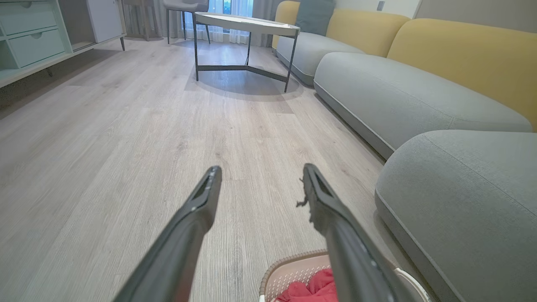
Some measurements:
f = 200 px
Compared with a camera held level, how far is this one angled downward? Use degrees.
36°

